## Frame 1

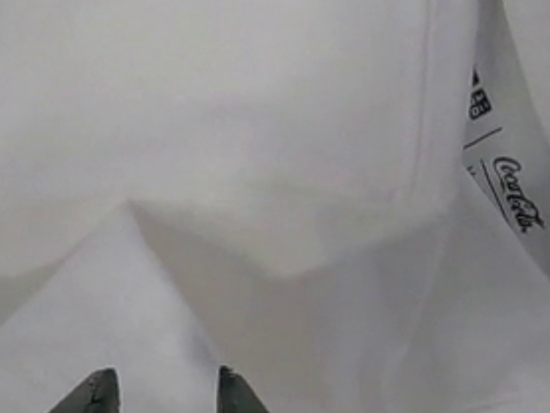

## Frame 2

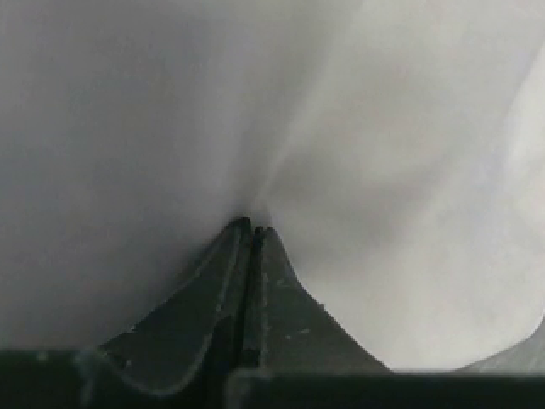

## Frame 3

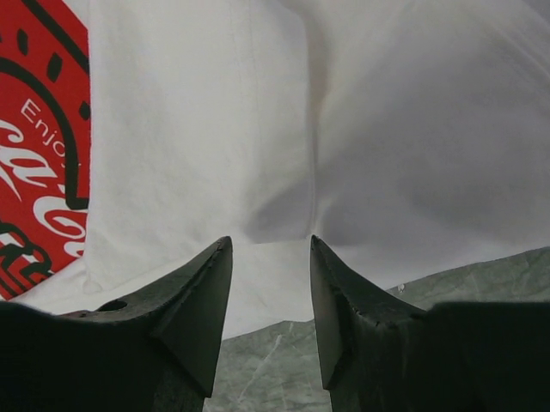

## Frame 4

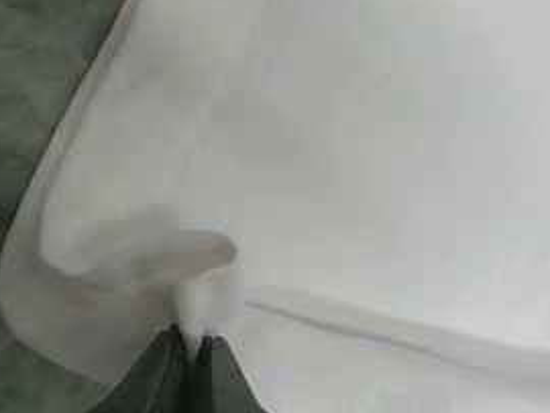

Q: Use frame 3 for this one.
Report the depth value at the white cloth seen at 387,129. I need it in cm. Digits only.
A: 13
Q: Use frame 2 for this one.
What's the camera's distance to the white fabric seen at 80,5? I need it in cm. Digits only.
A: 11
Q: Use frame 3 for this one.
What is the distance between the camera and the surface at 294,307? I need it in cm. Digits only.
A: 19
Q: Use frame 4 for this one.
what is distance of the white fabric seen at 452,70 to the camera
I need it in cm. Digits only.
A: 20
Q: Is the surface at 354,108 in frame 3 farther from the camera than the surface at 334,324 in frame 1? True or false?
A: false
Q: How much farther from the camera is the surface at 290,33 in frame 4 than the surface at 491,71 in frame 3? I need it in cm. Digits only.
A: 6
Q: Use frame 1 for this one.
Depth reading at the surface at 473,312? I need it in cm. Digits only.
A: 18
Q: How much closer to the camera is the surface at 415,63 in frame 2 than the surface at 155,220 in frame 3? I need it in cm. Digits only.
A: 3
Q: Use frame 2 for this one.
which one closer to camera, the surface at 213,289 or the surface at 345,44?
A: surface at 213,289
